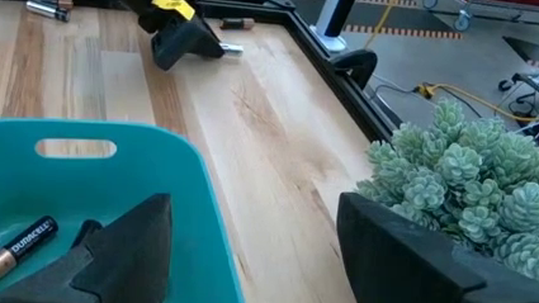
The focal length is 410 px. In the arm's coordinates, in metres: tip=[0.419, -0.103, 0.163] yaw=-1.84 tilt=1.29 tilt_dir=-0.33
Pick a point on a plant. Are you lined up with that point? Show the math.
Plant: at (466, 178)
Going straight down, the gripper lands: below the image
Error right in the image ≈ 0.133 m
Error up in the image ≈ 0.083 m
Image right, in the arm's axes = (cos(yaw), sin(yaw)) = (cos(-1.84), sin(-1.84)) = (-0.266, -0.964)
Image up, in the arm's axes = (-sin(yaw), cos(yaw)) = (0.964, -0.266)
Move = error right × image right + error up × image up = 0.133 × (-0.266, -0.964) + 0.083 × (0.964, -0.266) = (0.045, -0.150) m
New position = tip + move = (0.419, -0.103) + (0.045, -0.150) = (0.464, -0.253) m
Length of the move = √(0.045² + (-0.150)²) = 0.157 m
Lined up (within 0.02 m)? 0.157 ≥ 0.02, so no
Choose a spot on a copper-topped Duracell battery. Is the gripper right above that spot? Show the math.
Copper-topped Duracell battery: at (37, 233)
Going straight down, the gripper lands: below the image
Error right in the image ≈ -0.092 m
Error up in the image ≈ 0.092 m
Image right, in the arm's axes = (cos(yaw), sin(yaw)) = (cos(-1.84), sin(-1.84)) = (-0.266, -0.964)
Image up, in the arm's axes = (-sin(yaw), cos(yaw)) = (0.964, -0.266)
Move = error right × image right + error up × image up = -0.092 × (-0.266, -0.964) + 0.092 × (0.964, -0.266) = (0.113, 0.064) m
New position = tip + move = (0.419, -0.103) + (0.113, 0.064) = (0.532, -0.039) m
Length of the move = √(0.113² + 0.064²) = 0.130 m
Lined up (within 0.02 m)? 0.130 ≥ 0.02, so no
